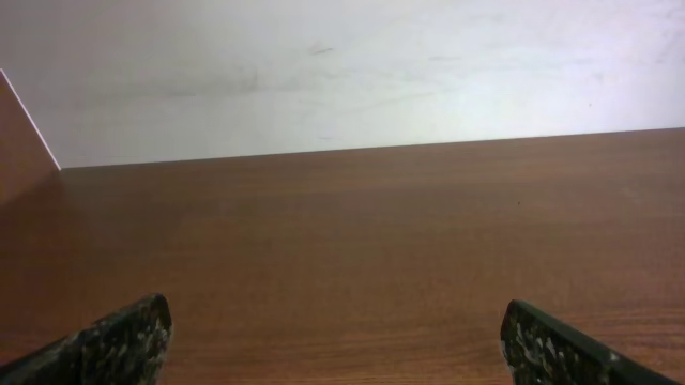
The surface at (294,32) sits 53 cm from the camera.
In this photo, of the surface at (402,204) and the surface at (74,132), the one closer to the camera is the surface at (402,204).
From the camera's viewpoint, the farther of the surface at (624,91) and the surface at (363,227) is the surface at (624,91).
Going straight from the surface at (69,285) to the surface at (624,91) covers 84 cm.
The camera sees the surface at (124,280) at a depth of 37 cm.
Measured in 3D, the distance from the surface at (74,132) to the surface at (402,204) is 59 cm.
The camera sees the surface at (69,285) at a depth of 37 cm.
